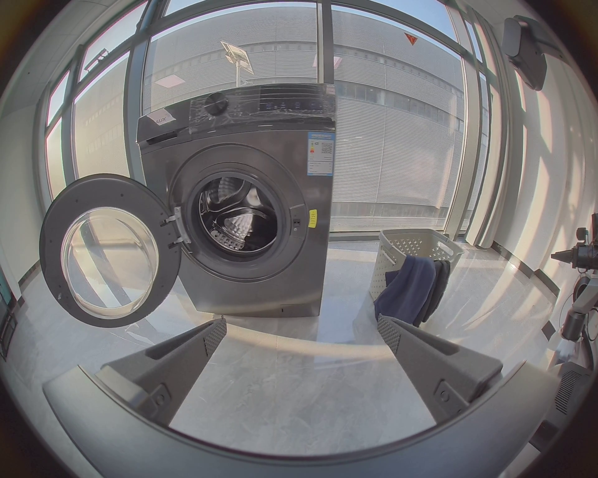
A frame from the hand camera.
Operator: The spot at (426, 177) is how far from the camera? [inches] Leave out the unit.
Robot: 46.5
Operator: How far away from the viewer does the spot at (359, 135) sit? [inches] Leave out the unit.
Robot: 40.2
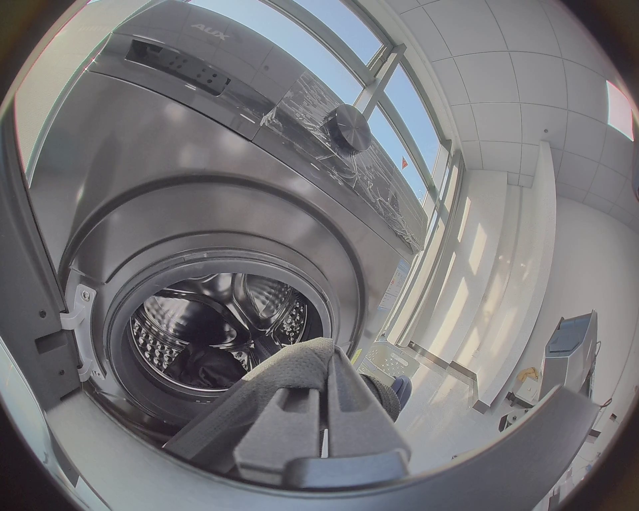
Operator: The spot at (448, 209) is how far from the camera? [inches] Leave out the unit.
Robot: 74.9
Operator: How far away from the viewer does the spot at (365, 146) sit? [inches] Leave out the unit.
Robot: 7.0
